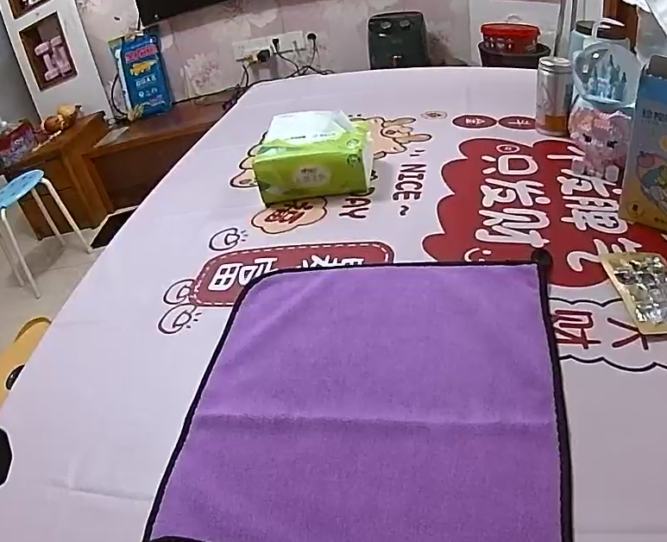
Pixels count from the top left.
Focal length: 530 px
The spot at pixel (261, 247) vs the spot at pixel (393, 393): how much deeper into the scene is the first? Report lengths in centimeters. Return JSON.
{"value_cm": 20.5}
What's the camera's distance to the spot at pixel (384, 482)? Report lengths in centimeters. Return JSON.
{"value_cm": 33.0}
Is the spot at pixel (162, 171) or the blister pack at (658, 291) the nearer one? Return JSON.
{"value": "blister pack at (658, 291)"}
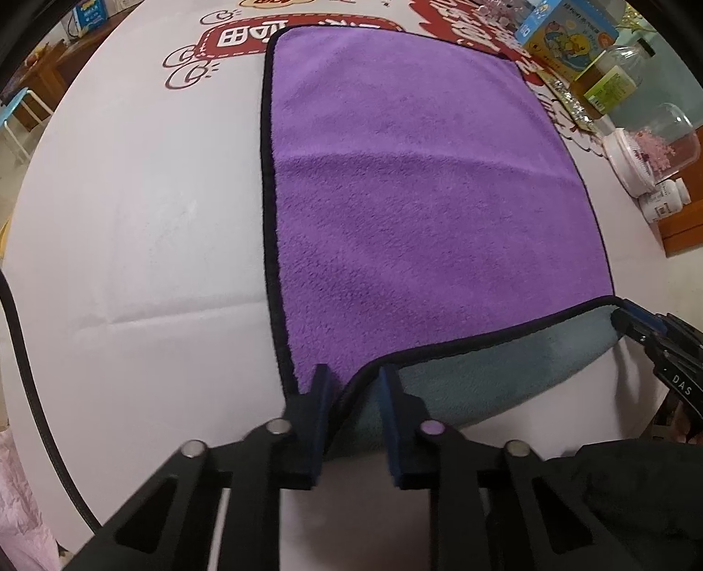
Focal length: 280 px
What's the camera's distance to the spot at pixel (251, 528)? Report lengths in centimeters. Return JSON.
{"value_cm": 3.9}
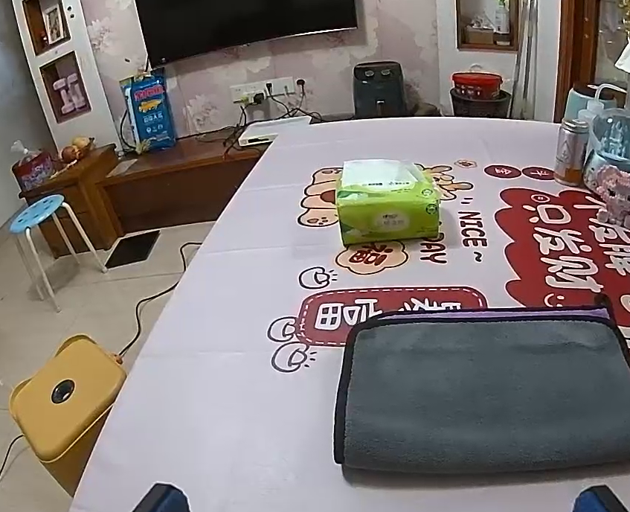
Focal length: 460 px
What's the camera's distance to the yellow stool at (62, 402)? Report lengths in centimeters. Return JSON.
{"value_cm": 89.6}
